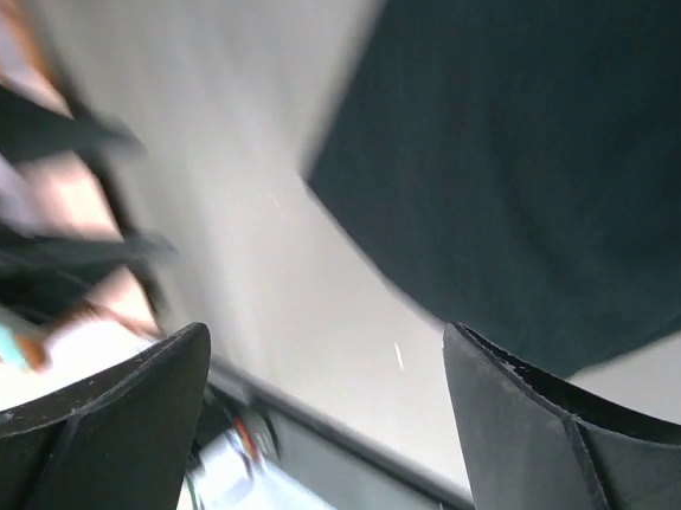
> does the spot at pixel (322, 130) sit closer to the lens than the spot at pixel (500, 250) does
Yes or no?
no
> If I'm looking through this camera, how far away is the black t-shirt at (528, 159)? Use inches. Reply in plain English.
8.2 inches or so.
> Nearer to camera: the spot at pixel (237, 156), or the spot at pixel (198, 396)? Reply in plain English.
The spot at pixel (198, 396).
> How long would a straight line from the spot at pixel (237, 156) to the spot at pixel (275, 218) be? Use inches. Reply in plain English.
About 2.3 inches.
> Which sits in front relative to the camera, the spot at pixel (79, 489) or the spot at pixel (11, 324)? Reply in plain English.
That would be the spot at pixel (79, 489).
